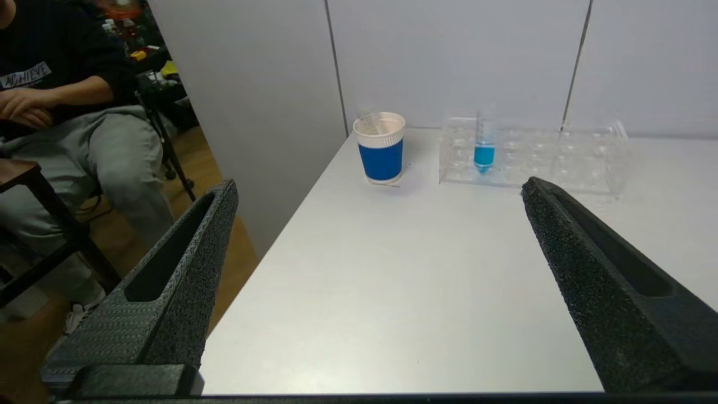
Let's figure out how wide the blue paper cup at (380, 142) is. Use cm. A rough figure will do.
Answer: 7 centimeters
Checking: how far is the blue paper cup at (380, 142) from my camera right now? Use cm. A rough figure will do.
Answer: 54 centimeters
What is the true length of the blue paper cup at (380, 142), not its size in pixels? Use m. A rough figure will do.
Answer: 0.12 meters
